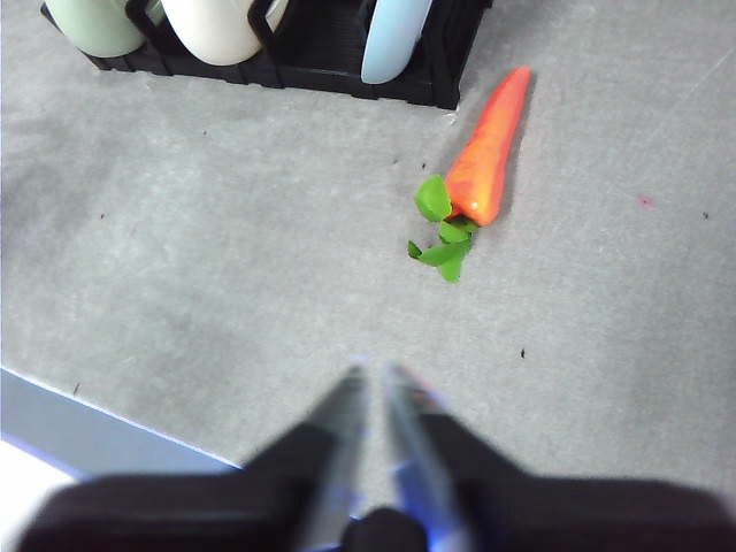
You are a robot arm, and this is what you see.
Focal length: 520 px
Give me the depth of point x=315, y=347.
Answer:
38.0 centimeters.
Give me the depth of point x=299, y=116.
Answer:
46.2 centimeters.
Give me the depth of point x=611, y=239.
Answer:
35.1 centimeters.
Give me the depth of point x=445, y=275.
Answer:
37.1 centimeters.
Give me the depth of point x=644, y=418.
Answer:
30.8 centimeters.
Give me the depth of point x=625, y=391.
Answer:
31.6 centimeters.
